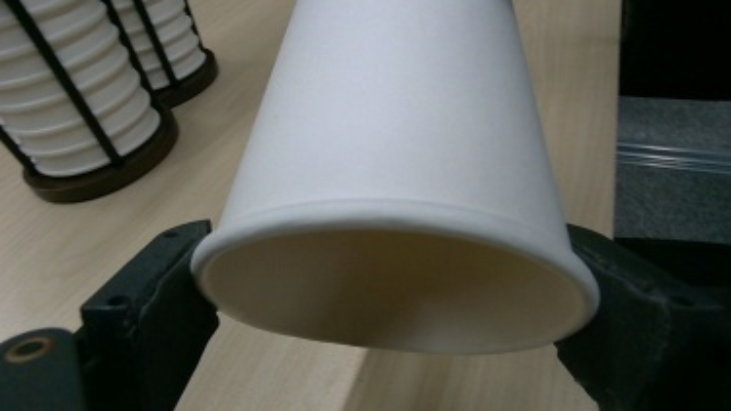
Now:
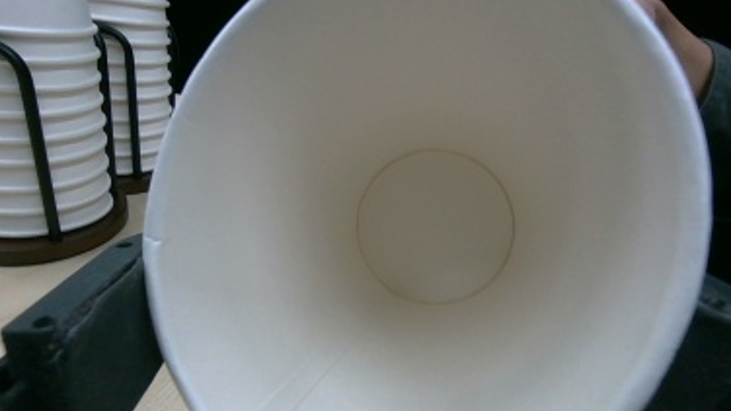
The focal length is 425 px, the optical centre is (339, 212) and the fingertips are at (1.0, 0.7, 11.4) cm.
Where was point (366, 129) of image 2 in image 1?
out of view
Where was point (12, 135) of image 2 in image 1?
[34, 70]
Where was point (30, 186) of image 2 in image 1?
[73, 119]
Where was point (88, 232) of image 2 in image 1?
[146, 151]
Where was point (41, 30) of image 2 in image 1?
out of view
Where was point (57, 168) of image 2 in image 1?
[90, 94]
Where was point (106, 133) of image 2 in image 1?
[125, 47]
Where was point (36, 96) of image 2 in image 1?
[34, 21]
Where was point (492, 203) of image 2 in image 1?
out of view
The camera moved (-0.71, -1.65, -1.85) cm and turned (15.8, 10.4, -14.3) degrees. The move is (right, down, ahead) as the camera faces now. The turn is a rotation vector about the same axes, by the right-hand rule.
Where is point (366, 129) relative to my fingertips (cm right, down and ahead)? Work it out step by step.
Match in image 1: out of view, so can't triangulate
Depth ≈ 9.8 cm
Right of the camera = (x - centre x) × depth / focal length = (366 - 339) × 9.8 / 425 = 0.6 cm
Down from the camera = (y - centre y) × depth / focal length = (129 - 212) × 9.8 / 425 = -1.9 cm
Offset = (right, down, depth) - fingertips = (0.6, -1.9, 9.8) - (1.0, 0.7, 11.4) = (-0.4, -2.6, -1.6) cm
Is that point where the fingertips would close? no
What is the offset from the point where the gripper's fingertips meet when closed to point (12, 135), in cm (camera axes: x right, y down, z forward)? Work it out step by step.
Match in image 1: (34, 70)
Lens distortion: small
Without the rotation = (34, 70) rotated by (-15.8, -10.4, 14.3) degrees = (-32, 96)
Parallax in x = -32 - 12 = -44 px
Pixels from centre = -32 - 339 = -371 px
Depth = (focal length × move right - pixels from centre × move ahead) / parallax = (425 × (-0.71) - (-371) × (-1.85)) / (-44) = (-301.75 - 686.35) / (-44) = -988.1 / (-44) = 22.5 cm
Right of the camera ≈ -17.5 cm
Down from the camera ≈ -4.2 cm
Offset = (right, down, depth) - fingertips = (-17.5, -4.2, 22.5) - (1.0, 0.7, 11.4) = (-18.5, -4.9, 11.1) cm
Is that point where the fingertips would close? no
